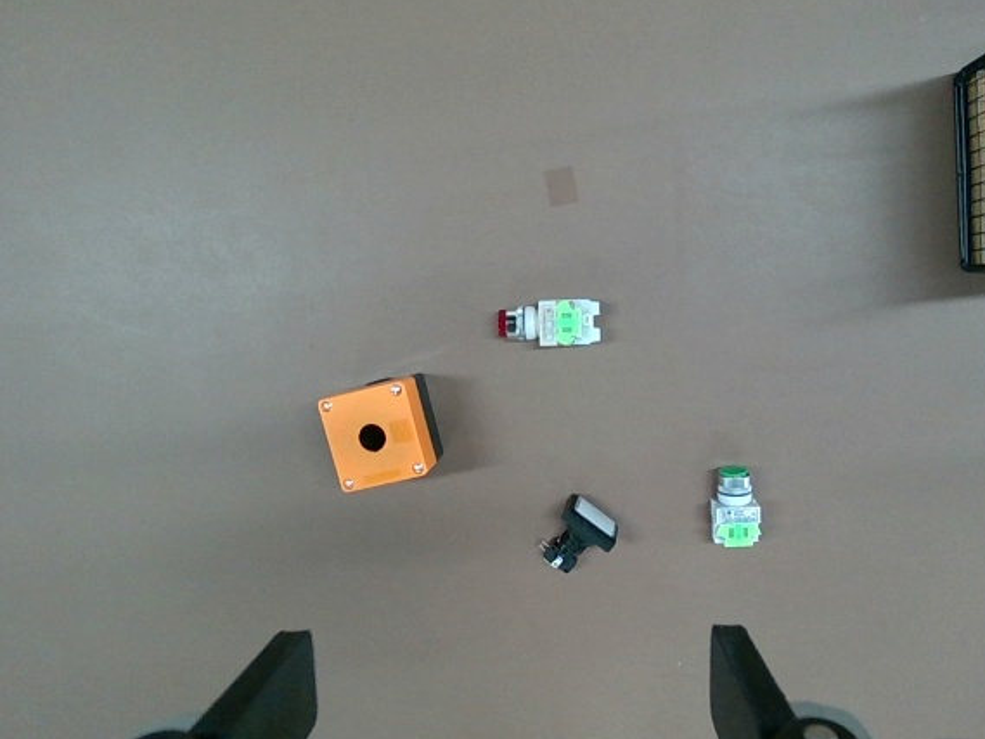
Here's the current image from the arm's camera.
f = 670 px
Query: When the green-capped switch at (x=736, y=509) is pulled away from the red button at (x=558, y=322), which side of the green-capped switch at (x=736, y=509) goes last, left or right?
A. right B. left
Result: B
Query: If the image were flipped left-to-right, on which side of the green-capped switch at (x=736, y=509) would the red button at (x=558, y=322) be, right or left?
A. right B. left
Result: A
